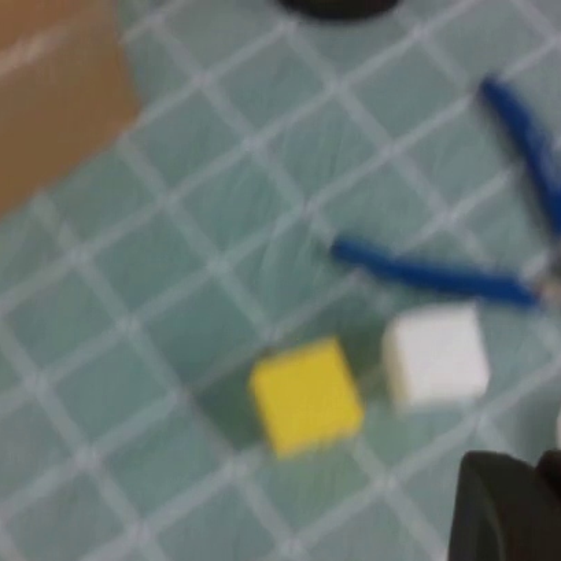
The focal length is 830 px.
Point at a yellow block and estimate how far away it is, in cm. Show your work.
Location: (303, 390)
Edges: (259, 414), (353, 381)
Apparent size = sqrt((353 - 259)**2 + (414 - 381)**2) = 100 px
Physical size ~ 3.7 cm
Distance = focal length * physical size / apparent size = 830 * 3.7 / 100 = 30.7 cm
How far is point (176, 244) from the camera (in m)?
0.37
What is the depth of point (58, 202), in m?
0.37
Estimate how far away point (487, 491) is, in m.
0.10
